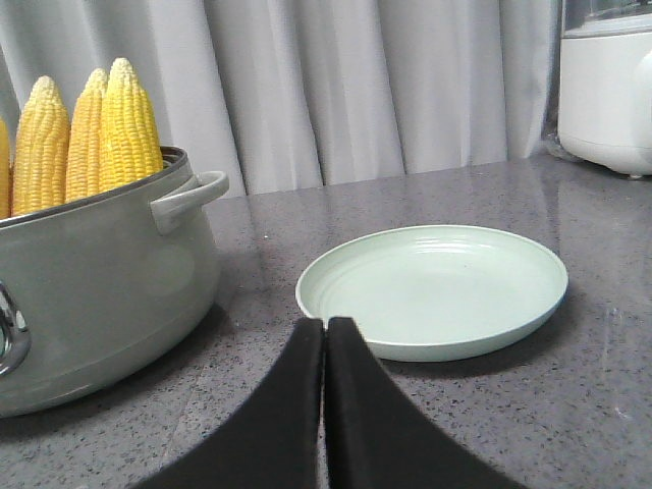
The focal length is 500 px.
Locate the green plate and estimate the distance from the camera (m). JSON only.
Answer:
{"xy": [438, 286], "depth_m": 0.407}

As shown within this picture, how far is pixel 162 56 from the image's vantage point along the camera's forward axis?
729 mm

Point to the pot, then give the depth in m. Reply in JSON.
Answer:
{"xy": [91, 275], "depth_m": 0.307}

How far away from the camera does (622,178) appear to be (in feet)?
1.992

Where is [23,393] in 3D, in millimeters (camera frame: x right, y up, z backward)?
(-179, -98, -301)

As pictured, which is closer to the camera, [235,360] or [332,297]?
[235,360]

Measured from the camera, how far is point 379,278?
432 mm

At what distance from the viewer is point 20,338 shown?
0.291 meters

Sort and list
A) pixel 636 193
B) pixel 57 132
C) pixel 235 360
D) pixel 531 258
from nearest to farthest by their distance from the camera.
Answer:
pixel 235 360
pixel 531 258
pixel 57 132
pixel 636 193

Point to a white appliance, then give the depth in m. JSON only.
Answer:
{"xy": [605, 83], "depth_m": 0.576}

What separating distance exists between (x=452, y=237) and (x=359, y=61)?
1.229 feet

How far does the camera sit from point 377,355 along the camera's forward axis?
1.044 ft

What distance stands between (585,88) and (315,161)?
0.375 meters

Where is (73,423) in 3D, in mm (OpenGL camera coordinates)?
(-161, -125, -324)

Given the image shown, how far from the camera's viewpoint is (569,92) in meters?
0.652

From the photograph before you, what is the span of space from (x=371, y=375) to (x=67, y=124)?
463 mm

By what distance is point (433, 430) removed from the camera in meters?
0.073

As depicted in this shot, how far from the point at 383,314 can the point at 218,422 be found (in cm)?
14.2

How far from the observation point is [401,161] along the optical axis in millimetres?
779

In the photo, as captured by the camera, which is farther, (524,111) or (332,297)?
(524,111)
